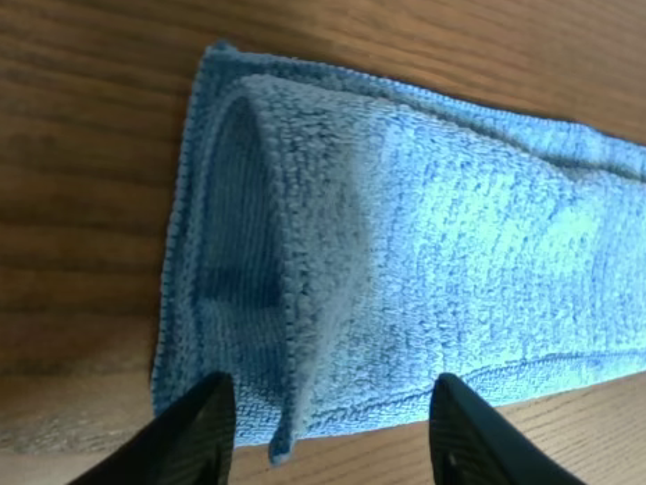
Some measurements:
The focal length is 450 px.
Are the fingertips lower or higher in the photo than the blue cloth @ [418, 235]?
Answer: lower
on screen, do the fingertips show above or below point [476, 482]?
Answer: above
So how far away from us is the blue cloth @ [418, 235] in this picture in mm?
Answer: 147 millimeters
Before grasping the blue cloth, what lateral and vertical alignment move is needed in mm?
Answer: right: 30 millimeters, up: 7 millimeters
